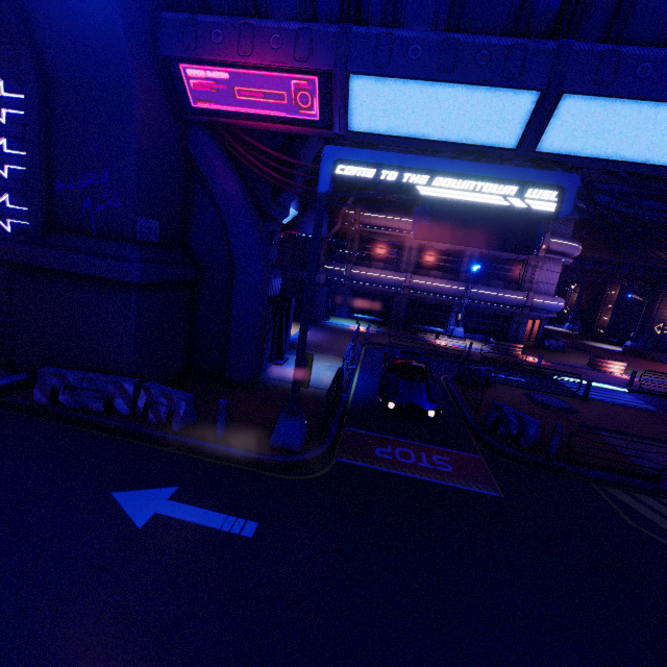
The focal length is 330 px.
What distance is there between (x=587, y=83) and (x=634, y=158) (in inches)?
97.0

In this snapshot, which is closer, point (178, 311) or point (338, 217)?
point (178, 311)

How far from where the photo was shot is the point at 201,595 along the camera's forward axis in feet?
16.0

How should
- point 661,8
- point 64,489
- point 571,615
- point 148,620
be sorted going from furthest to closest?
point 661,8, point 64,489, point 571,615, point 148,620

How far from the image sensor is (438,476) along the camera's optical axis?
8.69 metres

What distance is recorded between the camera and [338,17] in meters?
8.36

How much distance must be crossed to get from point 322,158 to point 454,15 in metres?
4.67

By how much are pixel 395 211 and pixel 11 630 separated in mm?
29151

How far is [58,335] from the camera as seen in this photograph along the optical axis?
9.64 m

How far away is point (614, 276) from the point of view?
124ft

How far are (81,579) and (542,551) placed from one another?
8.13m

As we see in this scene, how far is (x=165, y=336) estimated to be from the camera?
35.1ft

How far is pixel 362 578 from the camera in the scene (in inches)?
218

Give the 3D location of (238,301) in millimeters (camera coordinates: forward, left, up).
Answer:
(11359, 3248, 1083)

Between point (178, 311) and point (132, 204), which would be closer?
point (132, 204)

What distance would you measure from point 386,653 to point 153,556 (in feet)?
12.4

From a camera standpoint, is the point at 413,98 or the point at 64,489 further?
the point at 413,98

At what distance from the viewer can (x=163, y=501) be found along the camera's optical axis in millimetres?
6484

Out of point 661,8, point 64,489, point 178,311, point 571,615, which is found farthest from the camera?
point 178,311

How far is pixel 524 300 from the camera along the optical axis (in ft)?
88.1

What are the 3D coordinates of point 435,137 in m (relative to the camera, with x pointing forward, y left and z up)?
(9.05, -2.76, 5.33)

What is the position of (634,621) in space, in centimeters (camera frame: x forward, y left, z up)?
(553, -499, -478)

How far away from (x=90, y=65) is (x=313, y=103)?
5.60 metres
